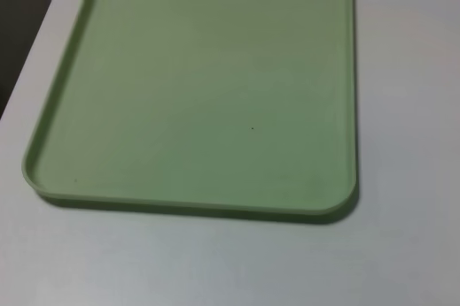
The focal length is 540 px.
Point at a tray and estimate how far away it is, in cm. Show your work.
Position in the image: (205, 106)
Edges: (42, 111), (355, 111)
Apparent span = 355 - 42 = 313 px
Real span: about 27.3 cm
Depth = focal length * real span / apparent span = 540 * 27.3 / 313 = 47.1 cm
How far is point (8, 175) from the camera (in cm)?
44.8
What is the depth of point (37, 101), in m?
0.492
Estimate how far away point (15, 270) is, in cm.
40.1
